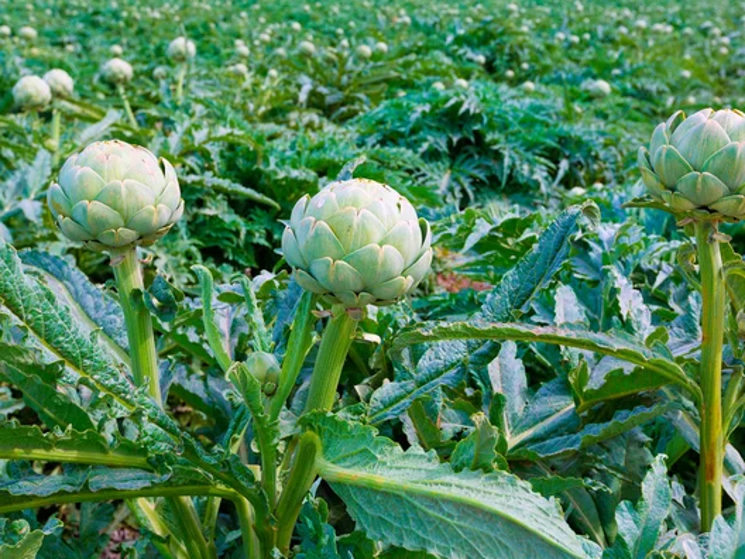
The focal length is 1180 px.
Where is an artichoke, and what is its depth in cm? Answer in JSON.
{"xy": [720, 164], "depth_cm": 75.6}
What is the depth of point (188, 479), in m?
0.738
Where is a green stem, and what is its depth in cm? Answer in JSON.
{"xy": [710, 371], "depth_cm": 81.2}
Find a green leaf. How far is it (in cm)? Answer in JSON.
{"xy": [555, 338], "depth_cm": 77.9}
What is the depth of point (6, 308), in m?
0.745
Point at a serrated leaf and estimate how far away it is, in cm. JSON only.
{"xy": [493, 311], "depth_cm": 82.0}
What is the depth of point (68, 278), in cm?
90.5
